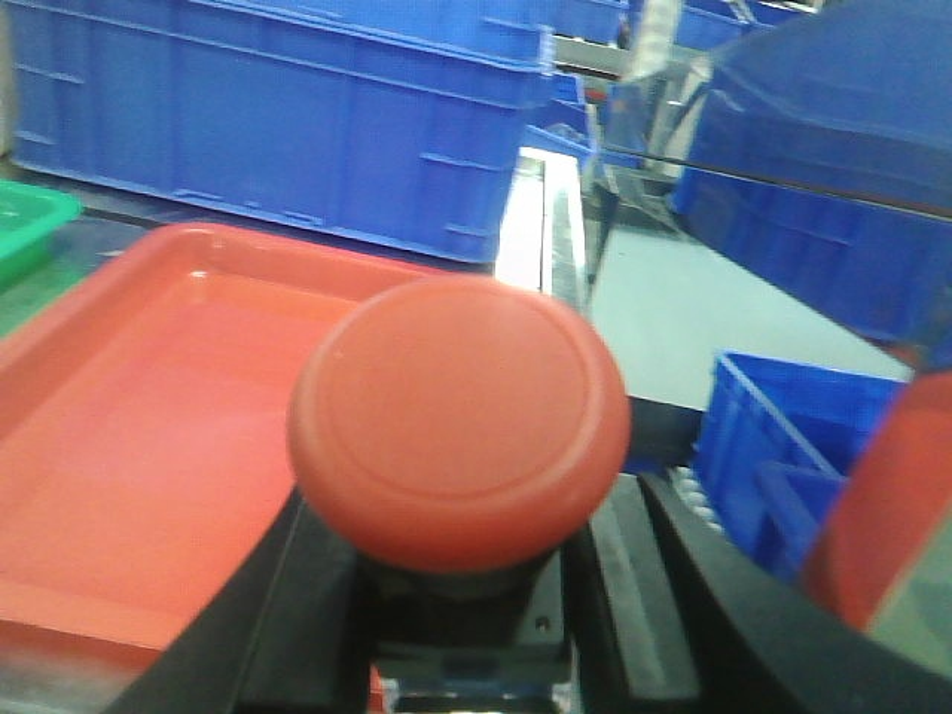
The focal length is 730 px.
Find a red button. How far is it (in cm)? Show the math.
Location: (457, 424)
Edges: (289, 424), (628, 424)
Apparent size = 628 − 289 = 339 px
True size ≈ 3.7 cm
Distance = focal length × true size ÷ apparent size = 730 × 3.7 ÷ 339 = 8.0 cm
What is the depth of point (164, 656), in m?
0.07
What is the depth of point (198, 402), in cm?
39.2
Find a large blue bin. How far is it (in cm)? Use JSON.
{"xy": [240, 107], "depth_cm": 56.8}
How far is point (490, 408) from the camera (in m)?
0.08
